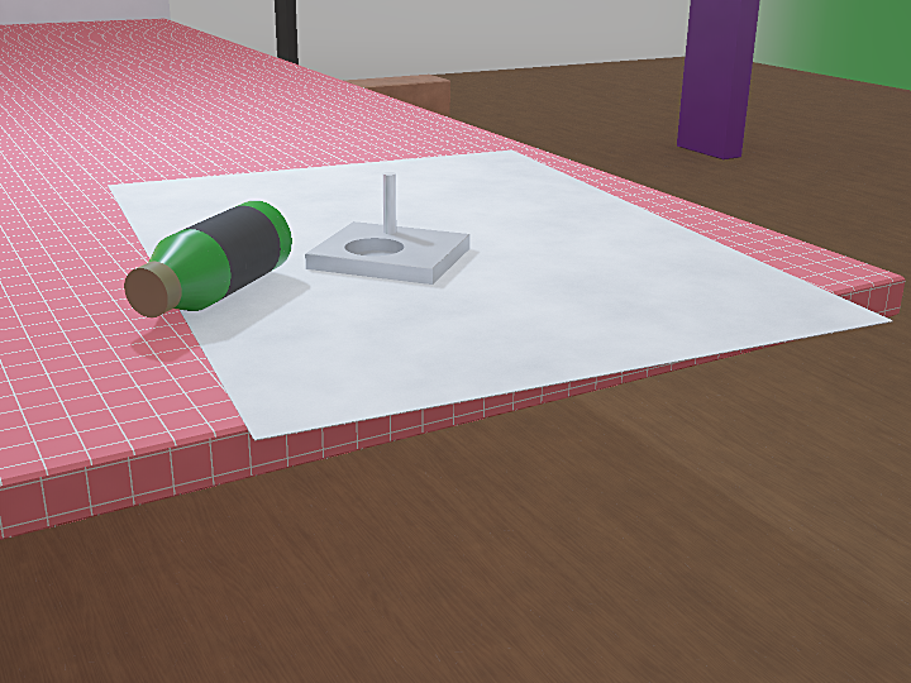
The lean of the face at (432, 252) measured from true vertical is 90 deg.
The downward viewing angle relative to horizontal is 23 deg.
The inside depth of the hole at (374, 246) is 1 centimetre.
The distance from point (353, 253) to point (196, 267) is 15 centimetres.
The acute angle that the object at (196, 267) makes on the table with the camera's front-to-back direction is 22 deg.
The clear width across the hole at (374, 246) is 4 centimetres.
